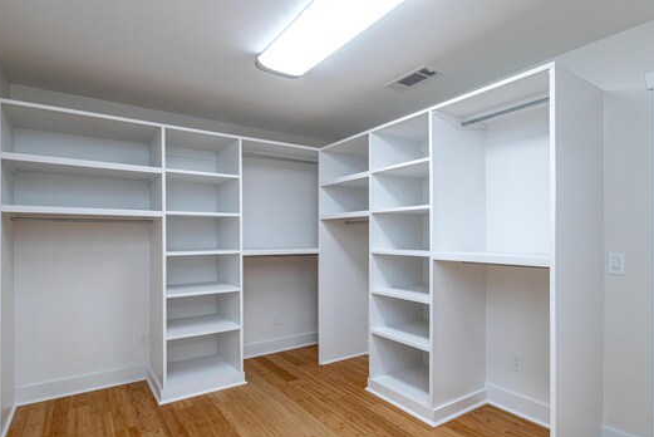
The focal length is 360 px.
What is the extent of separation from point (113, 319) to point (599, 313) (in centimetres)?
368

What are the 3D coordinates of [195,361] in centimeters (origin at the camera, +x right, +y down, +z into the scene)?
(-127, 138, 339)

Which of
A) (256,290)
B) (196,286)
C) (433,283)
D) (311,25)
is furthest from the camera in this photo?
(256,290)

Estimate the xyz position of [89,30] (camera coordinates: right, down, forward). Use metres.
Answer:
(-1.38, -1.08, 2.14)

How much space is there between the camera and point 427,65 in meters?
2.60

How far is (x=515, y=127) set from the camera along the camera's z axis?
266 centimetres

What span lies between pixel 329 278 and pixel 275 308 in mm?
803

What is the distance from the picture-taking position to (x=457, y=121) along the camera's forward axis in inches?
106

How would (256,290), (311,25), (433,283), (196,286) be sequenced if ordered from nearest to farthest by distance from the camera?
(311,25) < (433,283) < (196,286) < (256,290)

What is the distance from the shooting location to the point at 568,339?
1938mm

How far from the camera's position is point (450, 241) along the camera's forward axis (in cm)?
259

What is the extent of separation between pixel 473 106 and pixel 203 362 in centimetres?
316

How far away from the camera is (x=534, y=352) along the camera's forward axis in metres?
2.55

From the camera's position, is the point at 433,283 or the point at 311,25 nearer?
the point at 311,25

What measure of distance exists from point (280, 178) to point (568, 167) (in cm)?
280

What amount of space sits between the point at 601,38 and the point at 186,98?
3016 mm

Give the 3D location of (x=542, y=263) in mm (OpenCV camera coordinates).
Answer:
(1140, 240, 1905)

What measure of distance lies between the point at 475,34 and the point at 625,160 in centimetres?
117

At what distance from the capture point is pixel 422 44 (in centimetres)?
233

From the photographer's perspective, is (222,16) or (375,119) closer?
(222,16)

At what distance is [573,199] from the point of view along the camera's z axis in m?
2.02

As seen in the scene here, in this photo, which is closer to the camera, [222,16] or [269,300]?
[222,16]

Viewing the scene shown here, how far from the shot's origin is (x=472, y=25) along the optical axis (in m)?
2.12
